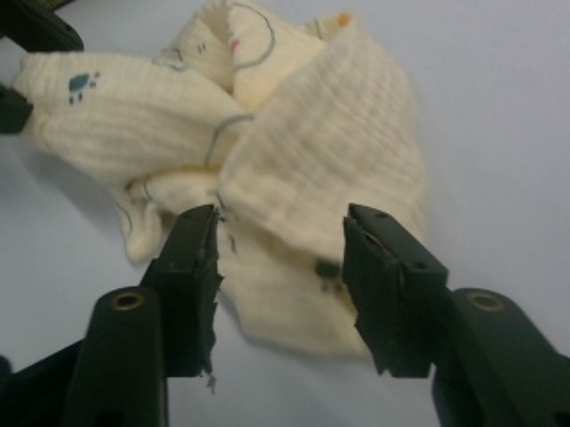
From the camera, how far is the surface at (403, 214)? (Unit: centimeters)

That's 16.4 centimeters.

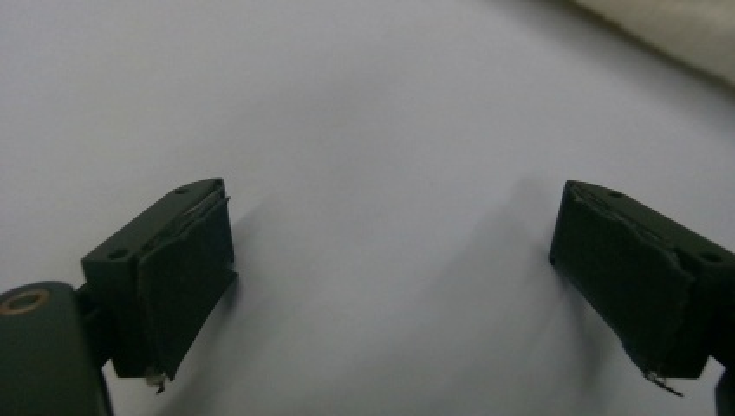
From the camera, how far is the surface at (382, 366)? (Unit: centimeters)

That's 9.1 centimeters.

